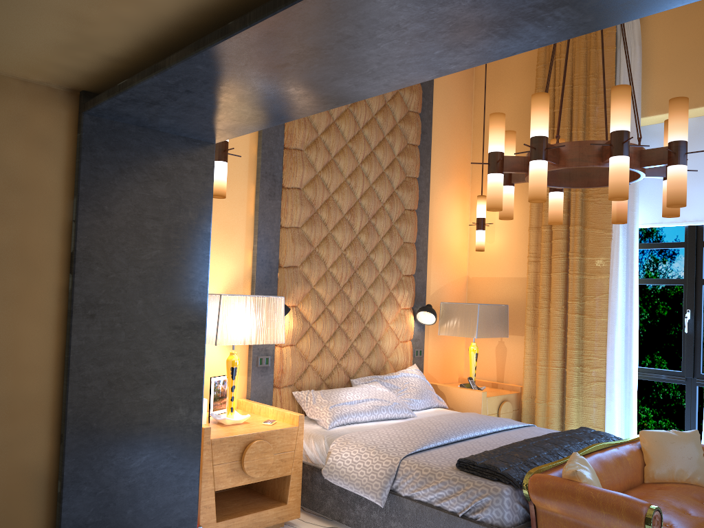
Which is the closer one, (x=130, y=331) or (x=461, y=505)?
(x=130, y=331)

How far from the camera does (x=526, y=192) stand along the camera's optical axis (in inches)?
225

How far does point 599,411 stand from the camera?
4.97m

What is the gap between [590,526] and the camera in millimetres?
2793

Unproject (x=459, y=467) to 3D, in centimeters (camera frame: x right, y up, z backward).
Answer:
(58, -103, -330)

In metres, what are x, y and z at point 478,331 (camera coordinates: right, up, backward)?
(1.09, -0.46, -5.23)

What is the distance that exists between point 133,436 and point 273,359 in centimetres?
197

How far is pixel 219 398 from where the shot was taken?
4.05 m

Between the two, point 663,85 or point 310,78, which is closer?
point 310,78

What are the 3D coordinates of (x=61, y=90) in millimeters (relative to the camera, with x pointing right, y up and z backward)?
(-1110, 712, -2329)

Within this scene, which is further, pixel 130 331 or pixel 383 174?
pixel 383 174

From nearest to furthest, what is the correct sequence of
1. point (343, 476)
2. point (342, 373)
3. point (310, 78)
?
point (310, 78) → point (343, 476) → point (342, 373)

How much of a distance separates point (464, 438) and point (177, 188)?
8.04 feet

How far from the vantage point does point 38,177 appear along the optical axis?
227 centimetres

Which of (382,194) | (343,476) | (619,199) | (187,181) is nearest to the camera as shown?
(187,181)

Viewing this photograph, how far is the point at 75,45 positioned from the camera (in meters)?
1.92

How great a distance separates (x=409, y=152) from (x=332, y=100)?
3421 millimetres

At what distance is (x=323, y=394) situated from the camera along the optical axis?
4.49 metres

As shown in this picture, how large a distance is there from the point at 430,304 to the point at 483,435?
1.60 metres

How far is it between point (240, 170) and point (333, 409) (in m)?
1.80

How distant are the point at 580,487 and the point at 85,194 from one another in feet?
8.18

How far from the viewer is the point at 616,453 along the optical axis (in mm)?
3585

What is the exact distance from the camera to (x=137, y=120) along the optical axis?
2.42 meters
